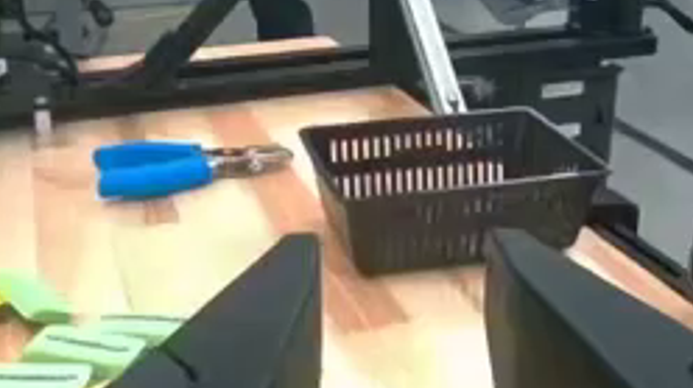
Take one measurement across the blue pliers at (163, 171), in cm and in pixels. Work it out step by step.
Real span ≈ 11.5 cm
Opposite edges: (99, 171), (266, 171)
Span in the image = 266 - 99 = 167 px
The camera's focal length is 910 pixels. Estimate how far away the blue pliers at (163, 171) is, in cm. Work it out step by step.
Distance = focal length × real span / span in the image = 910 × 11.5 / 167 = 62.7 cm
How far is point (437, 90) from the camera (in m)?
0.755
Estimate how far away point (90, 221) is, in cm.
56.9
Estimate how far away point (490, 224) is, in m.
0.501
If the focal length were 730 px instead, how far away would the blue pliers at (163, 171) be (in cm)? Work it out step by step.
Distance = focal length × real span / span in the image = 730 × 11.5 / 167 = 50.3 cm
